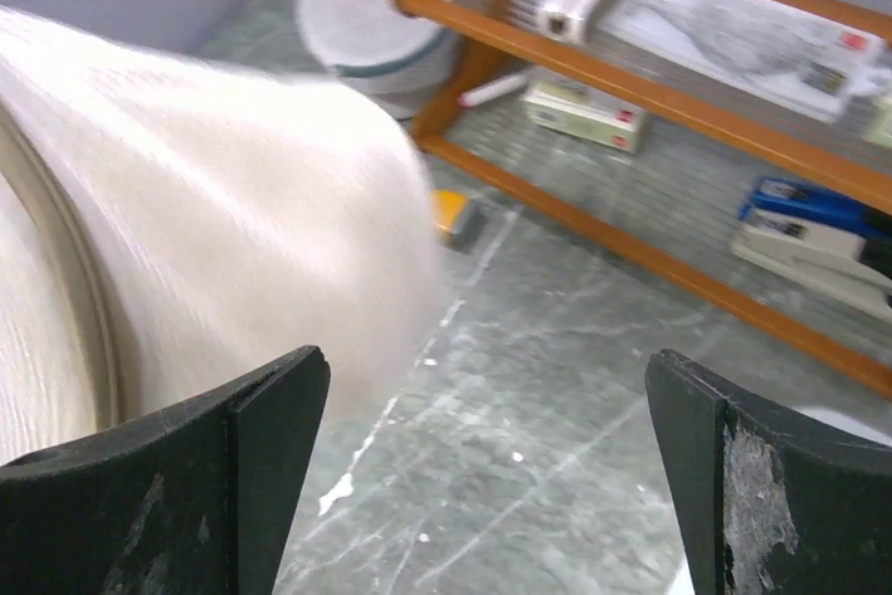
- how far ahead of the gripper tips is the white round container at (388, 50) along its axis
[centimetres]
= 41.0
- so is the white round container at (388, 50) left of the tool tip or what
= yes
